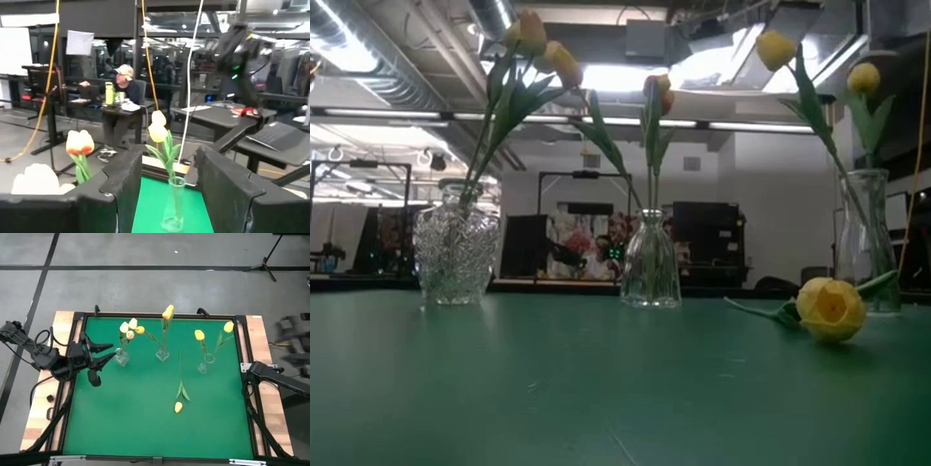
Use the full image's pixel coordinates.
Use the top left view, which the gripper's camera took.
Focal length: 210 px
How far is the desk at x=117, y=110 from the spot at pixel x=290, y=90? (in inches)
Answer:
107.9in
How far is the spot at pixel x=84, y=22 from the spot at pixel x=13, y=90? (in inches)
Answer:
80.8in
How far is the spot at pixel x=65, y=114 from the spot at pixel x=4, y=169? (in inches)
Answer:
69.0in
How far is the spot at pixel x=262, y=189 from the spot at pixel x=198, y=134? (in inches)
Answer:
130.7in
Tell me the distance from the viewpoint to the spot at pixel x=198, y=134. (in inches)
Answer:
130.3in
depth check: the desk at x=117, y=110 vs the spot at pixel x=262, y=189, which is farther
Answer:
the desk at x=117, y=110
